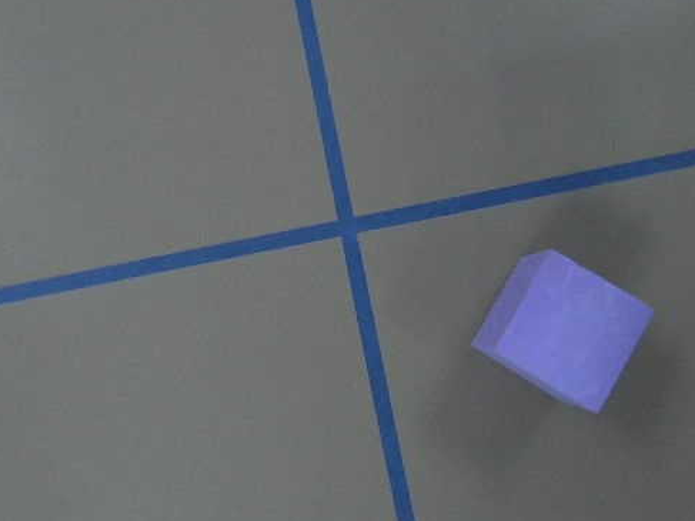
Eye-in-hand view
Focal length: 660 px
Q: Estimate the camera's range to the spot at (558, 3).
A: Approximately 43.2 cm
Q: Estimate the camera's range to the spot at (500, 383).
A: Approximately 40.6 cm
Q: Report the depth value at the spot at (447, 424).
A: Approximately 40.5 cm
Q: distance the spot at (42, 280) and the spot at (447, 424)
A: Approximately 26.4 cm
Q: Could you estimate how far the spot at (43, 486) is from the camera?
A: Approximately 40.3 cm
